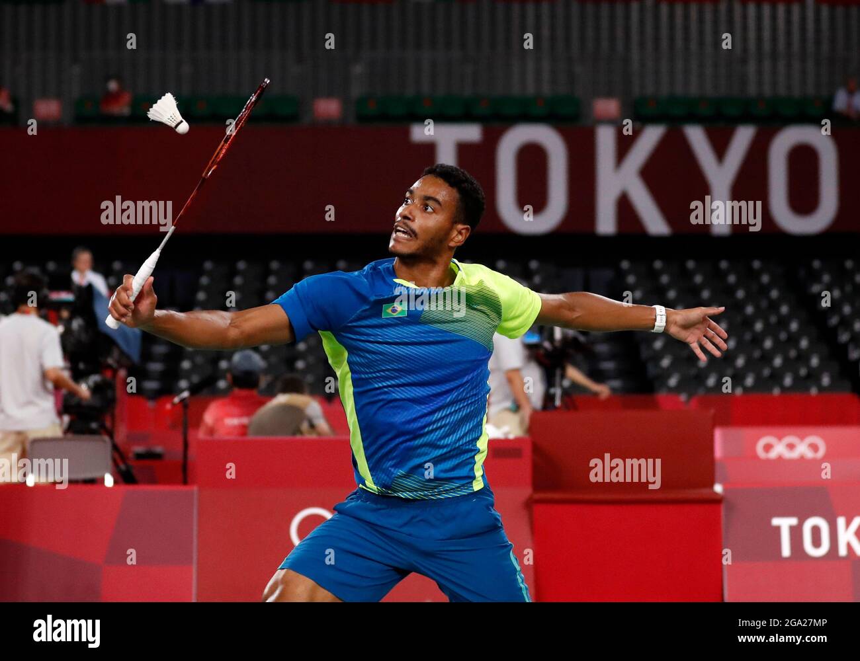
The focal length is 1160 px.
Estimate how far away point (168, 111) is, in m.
3.186
